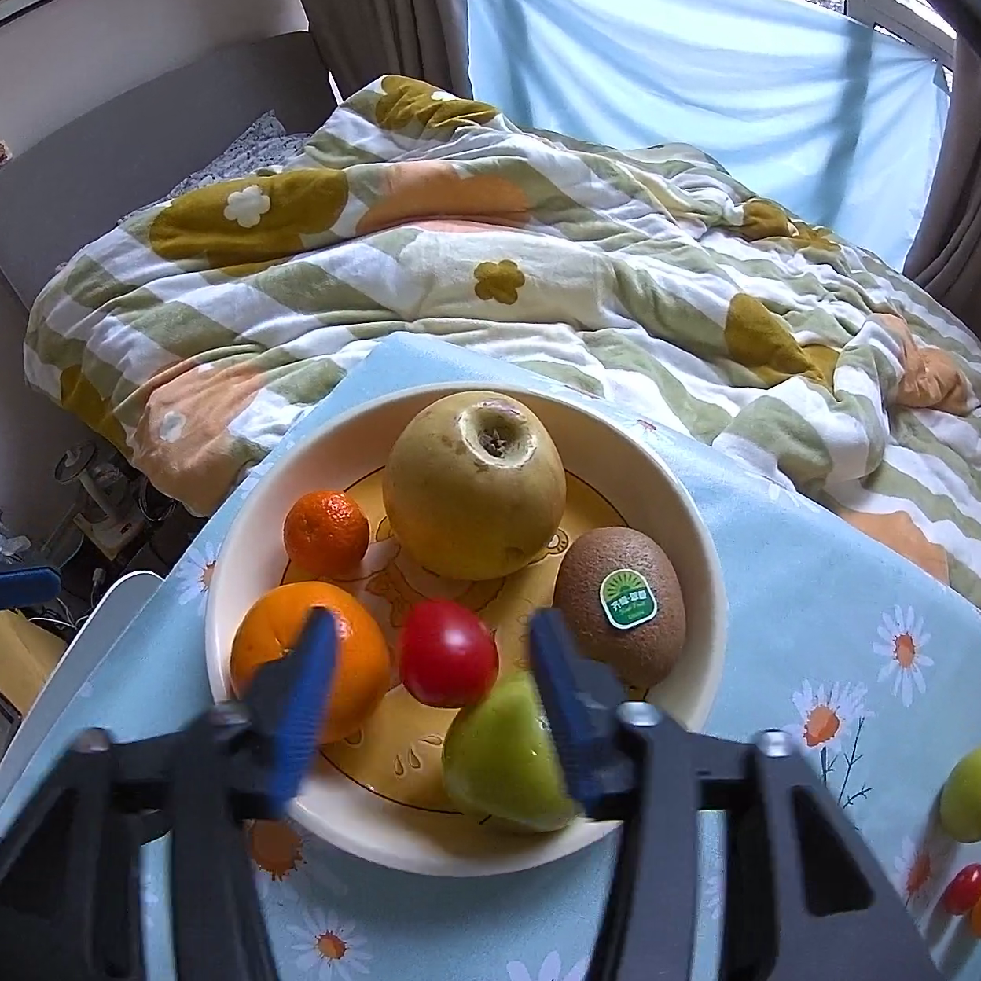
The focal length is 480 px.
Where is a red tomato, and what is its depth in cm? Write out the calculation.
Location: (447, 645)
Endpoints: (400, 654), (497, 654)
Apparent span = 497 - 400 = 97 px
Physical span ≈ 2.5 cm
Distance = focal length · physical span / apparent span = 480 · 2.5 / 97 = 12.4 cm
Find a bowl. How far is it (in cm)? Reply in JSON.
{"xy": [372, 795], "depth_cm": 15.5}
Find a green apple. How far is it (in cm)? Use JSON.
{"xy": [499, 762], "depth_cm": 11.6}
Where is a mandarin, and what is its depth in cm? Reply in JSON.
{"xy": [272, 624], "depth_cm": 15.1}
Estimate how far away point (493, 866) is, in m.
0.12
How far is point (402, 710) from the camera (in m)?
0.17
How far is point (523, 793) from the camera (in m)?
0.11
